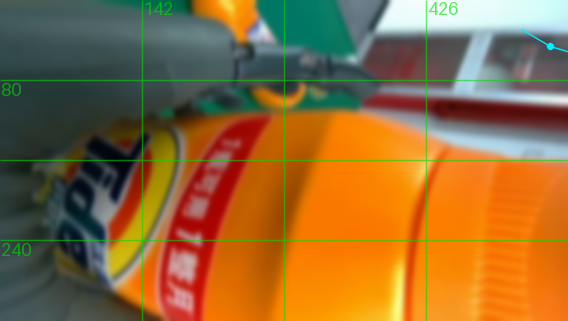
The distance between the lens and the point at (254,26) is 437 mm.
